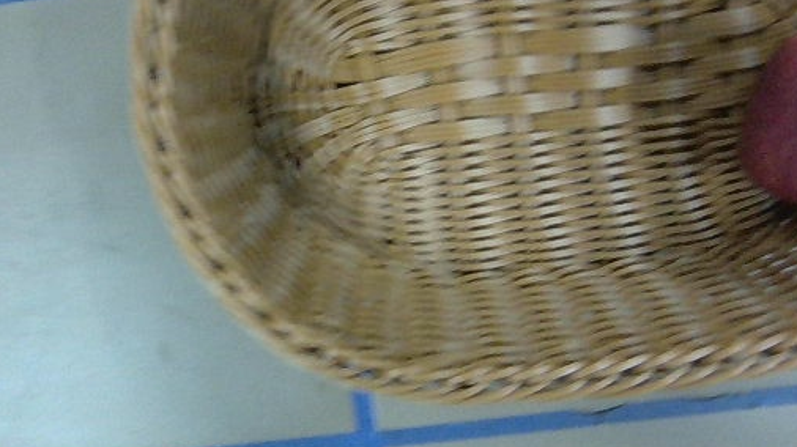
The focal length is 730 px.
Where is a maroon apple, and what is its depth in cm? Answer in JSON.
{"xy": [780, 123], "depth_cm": 28.1}
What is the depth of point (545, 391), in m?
0.288
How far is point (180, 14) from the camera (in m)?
0.269
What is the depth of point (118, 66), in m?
0.333
